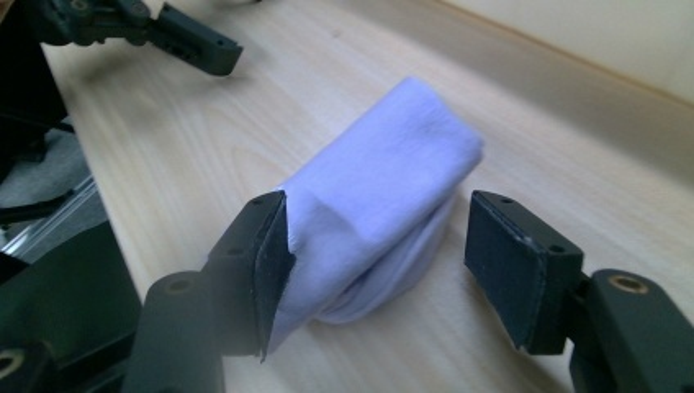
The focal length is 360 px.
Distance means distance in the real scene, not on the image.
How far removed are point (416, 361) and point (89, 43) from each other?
187 mm

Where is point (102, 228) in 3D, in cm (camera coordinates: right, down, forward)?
(-21.2, 2.8, 30.7)

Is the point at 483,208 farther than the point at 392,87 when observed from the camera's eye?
No

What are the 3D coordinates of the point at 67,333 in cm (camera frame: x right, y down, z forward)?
(-20.2, 9.9, 25.6)

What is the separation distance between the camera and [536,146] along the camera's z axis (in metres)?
0.128

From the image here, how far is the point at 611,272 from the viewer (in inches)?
2.54

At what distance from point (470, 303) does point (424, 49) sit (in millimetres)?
115

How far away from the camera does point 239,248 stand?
0.223 feet

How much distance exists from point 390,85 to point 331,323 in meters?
0.105

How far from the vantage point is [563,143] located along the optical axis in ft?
0.410

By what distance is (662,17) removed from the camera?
0.101 metres

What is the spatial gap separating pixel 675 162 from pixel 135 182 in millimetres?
226

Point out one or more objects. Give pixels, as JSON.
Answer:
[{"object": "cloth", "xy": [393, 164]}]

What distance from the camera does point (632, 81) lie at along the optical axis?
0.409 feet

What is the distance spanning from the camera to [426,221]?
4.48 inches

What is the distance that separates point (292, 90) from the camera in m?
0.180

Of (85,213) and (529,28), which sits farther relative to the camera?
(85,213)
